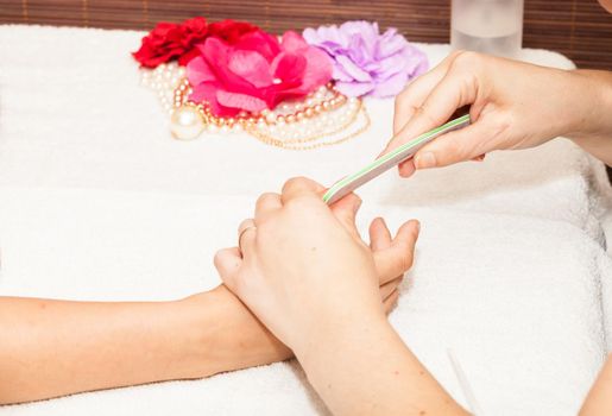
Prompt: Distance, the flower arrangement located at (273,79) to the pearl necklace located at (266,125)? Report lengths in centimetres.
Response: I'd say 4.3 centimetres.

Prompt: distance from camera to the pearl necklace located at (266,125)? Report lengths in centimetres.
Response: Roughly 127.2 centimetres from the viewpoint.

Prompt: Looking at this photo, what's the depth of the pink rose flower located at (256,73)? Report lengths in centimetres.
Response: Depth: 127.3 centimetres.

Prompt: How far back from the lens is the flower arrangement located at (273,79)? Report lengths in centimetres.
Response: I'd estimate 128.3 centimetres.

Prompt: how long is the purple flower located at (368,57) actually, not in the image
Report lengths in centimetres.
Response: Roughly 11.3 centimetres at its longest.

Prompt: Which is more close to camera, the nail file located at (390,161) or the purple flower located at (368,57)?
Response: It's the nail file.

